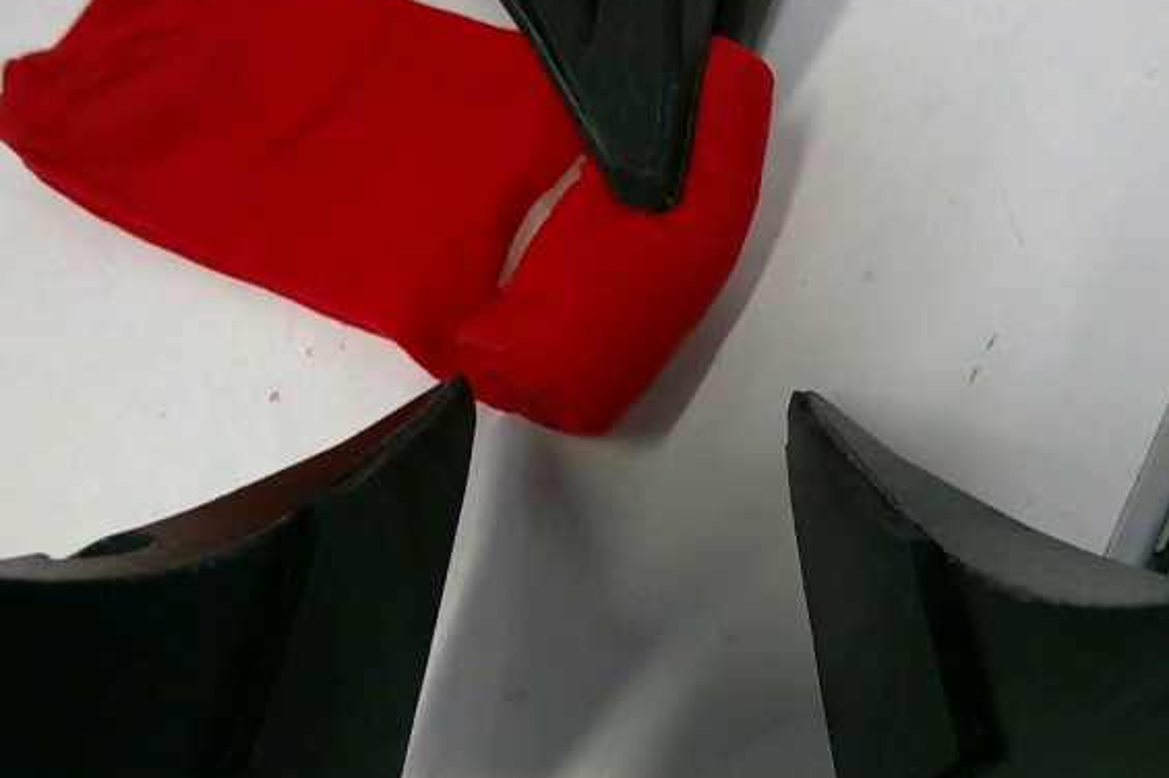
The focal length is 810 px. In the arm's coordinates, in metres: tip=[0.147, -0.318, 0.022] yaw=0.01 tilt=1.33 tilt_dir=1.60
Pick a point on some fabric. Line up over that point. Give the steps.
Fabric: at (342, 143)
Spot straight below the gripper: (626, 405)
Error right in the picture ≈ -0.072 m
Error up in the picture ≈ 0.071 m
Picture right, in the arm's axes = (cos(yaw), sin(yaw)) = (cos(0.01), sin(0.01)) = (1.000, 0.010)
Picture up, in the arm's axes = (-sin(yaw), cos(yaw)) = (-0.010, 1.000)
Move = error right × picture right + error up × picture up = -0.072 × (1.000, 0.010) + 0.071 × (-0.010, 1.000) = (-0.073, 0.070) m
Goal = tip + move = (0.147, -0.318) + (-0.073, 0.070) = (0.074, -0.248) m
Length of the move = √((-0.073)² + 0.070²) = 0.101 m
Already lined up (within 0.02 m)? 0.101 ≥ 0.02, so no
